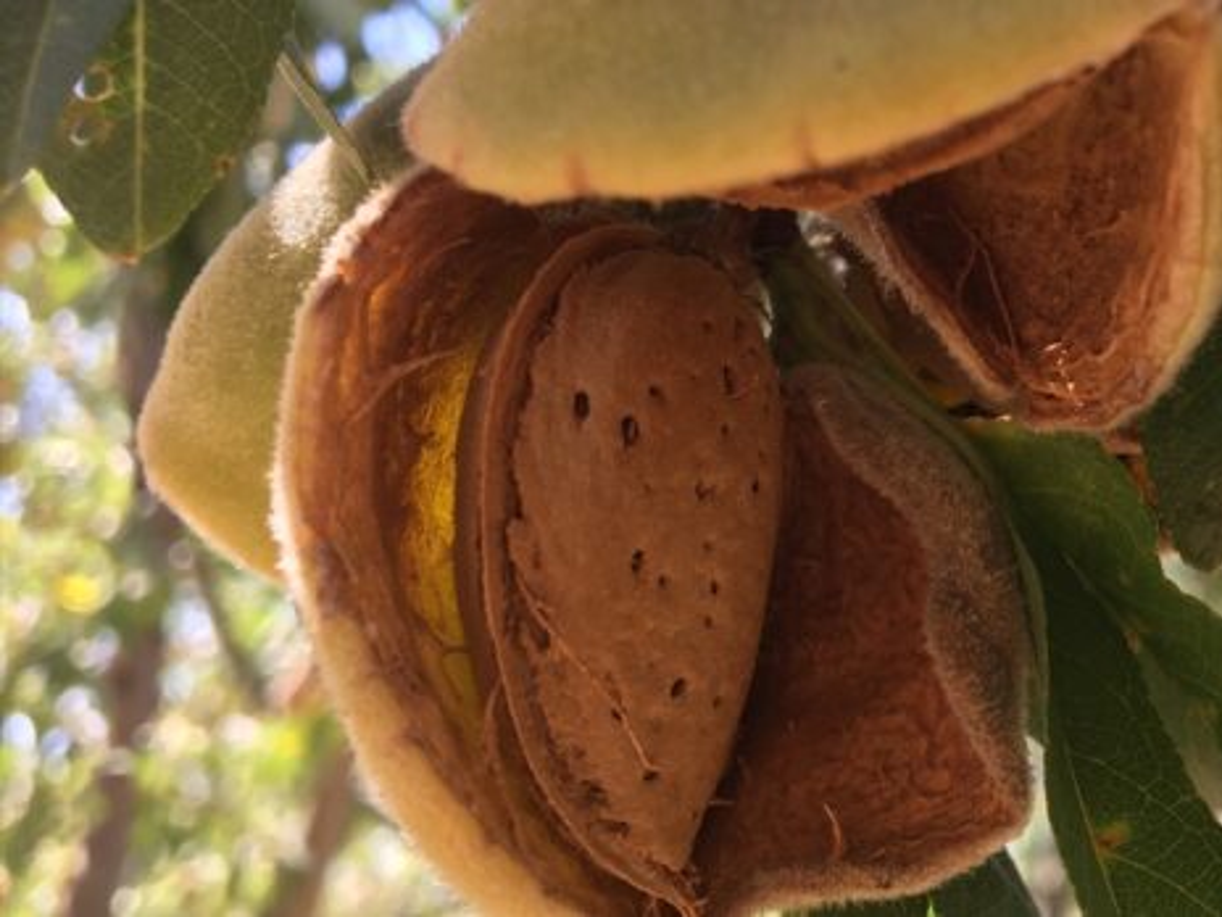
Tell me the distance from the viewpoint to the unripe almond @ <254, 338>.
approximately 190 mm
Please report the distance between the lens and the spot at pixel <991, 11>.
approximately 148 mm
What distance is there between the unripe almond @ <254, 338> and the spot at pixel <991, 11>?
approximately 59 mm
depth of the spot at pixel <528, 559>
approximately 174 mm
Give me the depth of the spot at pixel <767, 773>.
approximately 184 mm
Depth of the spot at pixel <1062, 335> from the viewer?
approximately 175 mm
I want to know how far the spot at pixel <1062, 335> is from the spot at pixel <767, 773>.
approximately 29 mm
